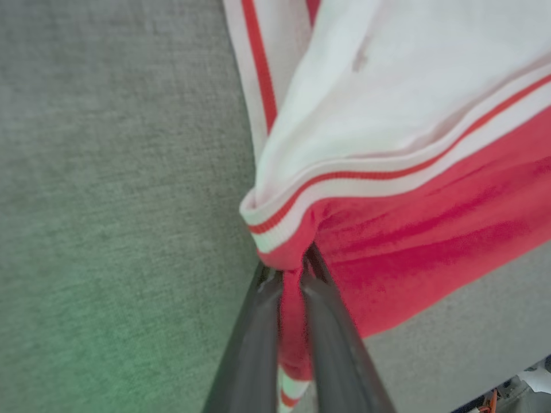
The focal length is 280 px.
Along the viewing direction, how far away is the point at (214, 82), in metres?

0.070 m

Depth of the point at (550, 163) from the viewer, in metres?

0.110 m

Measure how far the point at (170, 121) and the point at (89, 31) are from each other. [metres]

0.026 m

Using depth, how far is the point at (300, 93) from the point at (60, 211), in metres?

0.067 m

What depth would a depth sensor at the camera report for the point at (150, 30), in metres?

0.066 m

Find the real distance, not the image one, between the point at (550, 163) and the point at (214, 82). [metres]

0.139 m

Can you tell how far the point at (170, 121) is from the camera, in metres?

0.071 m

